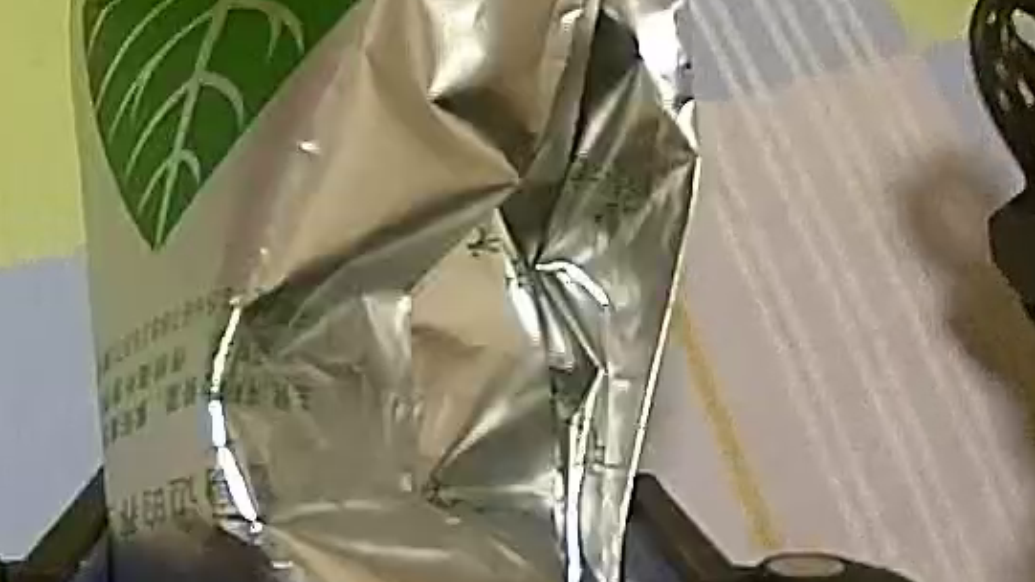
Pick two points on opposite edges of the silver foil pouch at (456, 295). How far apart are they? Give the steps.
Actual size ≈ 5.4 cm
Edges: (94, 324), (675, 279)
Apparent size = √((675 - 94)² + (324 - 279)²) = 583 px
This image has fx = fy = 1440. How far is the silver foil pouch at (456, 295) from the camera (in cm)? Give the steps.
Depth = focal length × actual size / apparent size = 1440 × 5.4 / 583 = 13.3 cm
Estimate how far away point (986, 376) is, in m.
0.240
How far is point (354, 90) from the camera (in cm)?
12.9
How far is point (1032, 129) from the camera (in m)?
0.215
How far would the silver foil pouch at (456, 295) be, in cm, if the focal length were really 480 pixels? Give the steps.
Depth = focal length × actual size / apparent size = 480 × 5.4 / 583 = 4.4 cm
